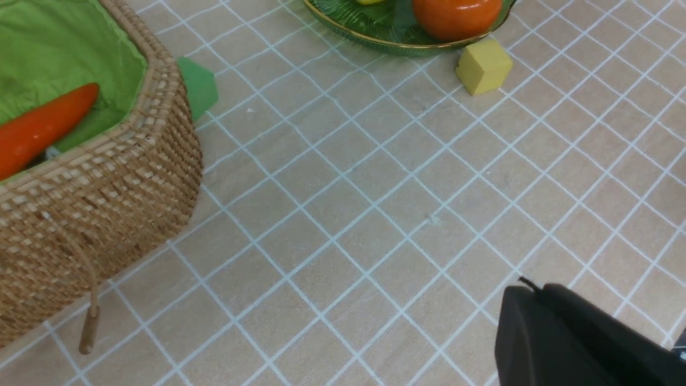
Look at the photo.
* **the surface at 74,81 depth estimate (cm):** 39.6
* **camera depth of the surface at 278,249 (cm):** 39.2
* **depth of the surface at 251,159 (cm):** 43.4
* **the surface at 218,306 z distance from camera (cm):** 36.3
